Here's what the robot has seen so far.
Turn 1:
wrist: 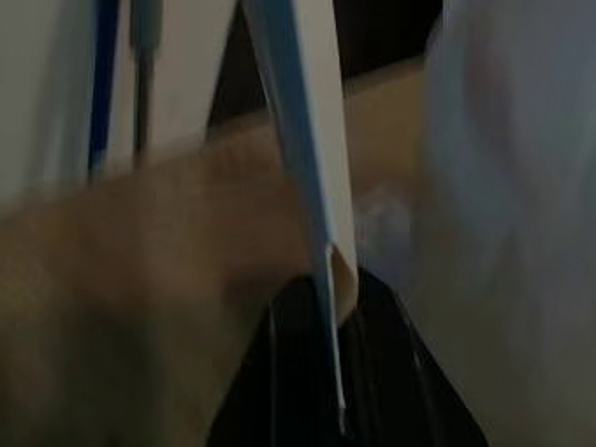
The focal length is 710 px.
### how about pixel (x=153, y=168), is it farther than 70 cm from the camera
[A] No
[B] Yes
[A] No

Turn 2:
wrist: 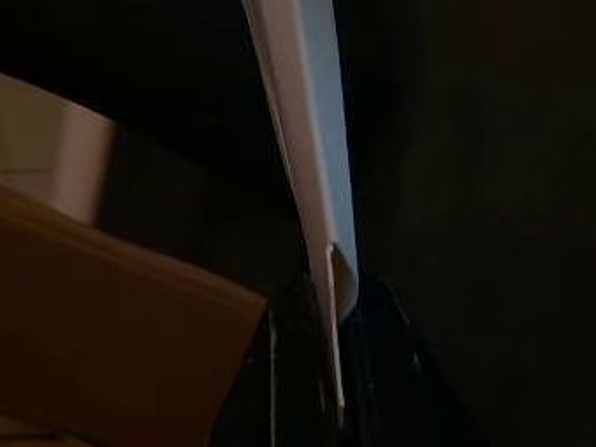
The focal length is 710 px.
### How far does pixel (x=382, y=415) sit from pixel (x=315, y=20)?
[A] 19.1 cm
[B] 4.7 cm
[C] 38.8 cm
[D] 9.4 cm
[B] 4.7 cm

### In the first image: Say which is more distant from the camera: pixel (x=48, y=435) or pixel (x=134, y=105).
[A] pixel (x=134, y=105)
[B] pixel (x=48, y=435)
[A] pixel (x=134, y=105)

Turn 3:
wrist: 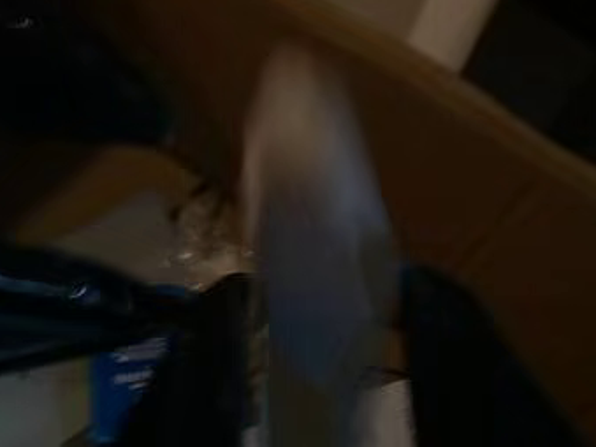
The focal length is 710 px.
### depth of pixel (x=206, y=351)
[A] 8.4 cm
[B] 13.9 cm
[A] 8.4 cm

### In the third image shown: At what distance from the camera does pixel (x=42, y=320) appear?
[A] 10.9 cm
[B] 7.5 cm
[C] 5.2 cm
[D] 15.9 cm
[A] 10.9 cm

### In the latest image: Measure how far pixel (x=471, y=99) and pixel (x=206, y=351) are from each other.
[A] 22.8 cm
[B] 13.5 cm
[A] 22.8 cm

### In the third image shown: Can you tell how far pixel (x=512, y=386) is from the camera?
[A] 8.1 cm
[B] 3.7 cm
[A] 8.1 cm

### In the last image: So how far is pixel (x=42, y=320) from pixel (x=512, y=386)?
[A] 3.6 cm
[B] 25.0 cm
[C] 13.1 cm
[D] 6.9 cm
[D] 6.9 cm

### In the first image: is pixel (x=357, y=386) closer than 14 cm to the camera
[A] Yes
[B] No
[A] Yes

